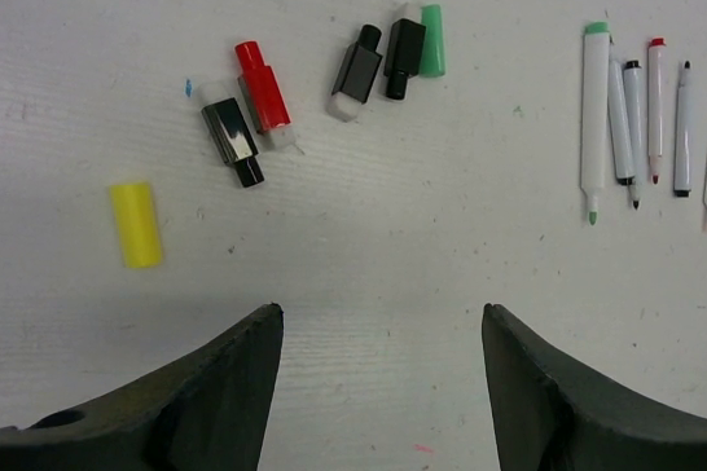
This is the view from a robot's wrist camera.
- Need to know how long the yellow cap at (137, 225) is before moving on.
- 3.0 cm
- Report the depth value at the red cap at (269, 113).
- 19.2 cm
